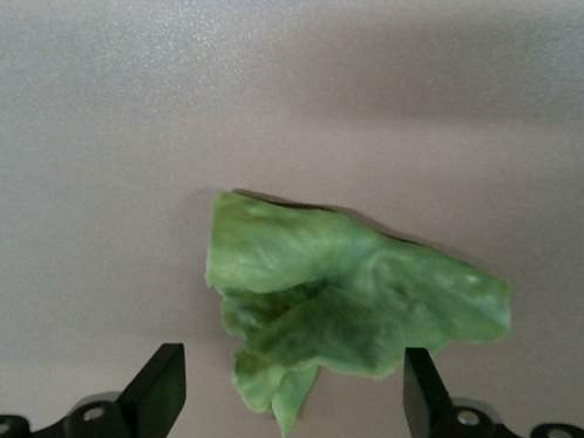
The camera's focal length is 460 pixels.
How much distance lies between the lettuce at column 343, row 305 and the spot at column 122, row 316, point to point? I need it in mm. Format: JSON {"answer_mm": 93}
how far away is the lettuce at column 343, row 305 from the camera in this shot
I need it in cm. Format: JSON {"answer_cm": 17}
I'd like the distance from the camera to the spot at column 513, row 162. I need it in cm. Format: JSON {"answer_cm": 15}
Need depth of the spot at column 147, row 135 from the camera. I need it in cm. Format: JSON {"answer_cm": 17}
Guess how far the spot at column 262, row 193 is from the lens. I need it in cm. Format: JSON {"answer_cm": 17}
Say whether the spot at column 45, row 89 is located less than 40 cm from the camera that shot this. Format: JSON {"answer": true}
